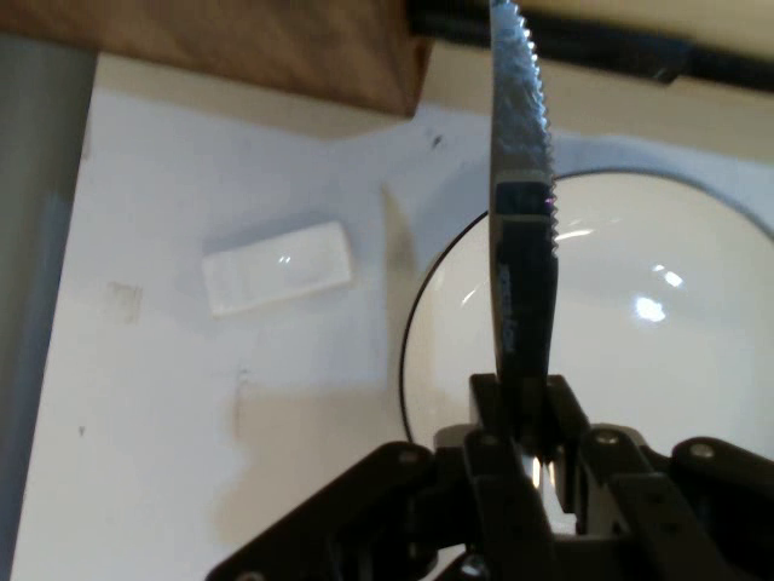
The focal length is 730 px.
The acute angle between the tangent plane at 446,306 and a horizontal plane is 44°.
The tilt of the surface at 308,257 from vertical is 87°.
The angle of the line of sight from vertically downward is 9°.
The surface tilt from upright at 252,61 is 0°.
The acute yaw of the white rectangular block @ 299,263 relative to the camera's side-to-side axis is 14°.
